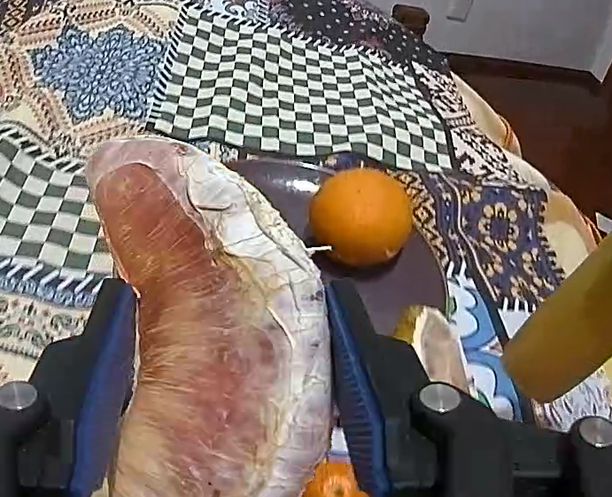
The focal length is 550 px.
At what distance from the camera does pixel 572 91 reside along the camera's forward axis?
82.13 inches

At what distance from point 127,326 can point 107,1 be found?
0.481 meters

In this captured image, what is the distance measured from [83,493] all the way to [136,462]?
1.48 inches

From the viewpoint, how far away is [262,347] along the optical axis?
0.107 metres

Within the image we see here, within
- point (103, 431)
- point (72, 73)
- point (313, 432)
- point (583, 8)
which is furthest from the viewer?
point (583, 8)

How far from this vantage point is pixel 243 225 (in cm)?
11.8

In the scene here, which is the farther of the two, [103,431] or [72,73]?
[72,73]

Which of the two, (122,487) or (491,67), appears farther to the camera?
(491,67)

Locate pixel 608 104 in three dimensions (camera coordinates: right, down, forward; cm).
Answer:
(133.9, -56.1, 206.3)

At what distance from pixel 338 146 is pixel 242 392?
35.8 centimetres

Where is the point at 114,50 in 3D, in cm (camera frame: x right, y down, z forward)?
(-17.1, -17.6, 44.5)

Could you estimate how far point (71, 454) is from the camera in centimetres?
7.0

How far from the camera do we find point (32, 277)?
0.274 metres

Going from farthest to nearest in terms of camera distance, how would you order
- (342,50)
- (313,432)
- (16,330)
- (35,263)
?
1. (342,50)
2. (35,263)
3. (16,330)
4. (313,432)

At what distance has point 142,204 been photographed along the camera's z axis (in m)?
0.124

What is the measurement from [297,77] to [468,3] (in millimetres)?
1477

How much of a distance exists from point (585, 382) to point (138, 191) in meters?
0.329

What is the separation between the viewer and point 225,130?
16.81 inches

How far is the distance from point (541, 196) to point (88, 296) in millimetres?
364

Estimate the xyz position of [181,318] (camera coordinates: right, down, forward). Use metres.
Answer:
(-0.026, 0.015, 0.115)

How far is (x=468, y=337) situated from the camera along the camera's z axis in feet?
1.050

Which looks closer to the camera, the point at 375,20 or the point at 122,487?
the point at 122,487

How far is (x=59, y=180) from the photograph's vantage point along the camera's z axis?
1.116 feet
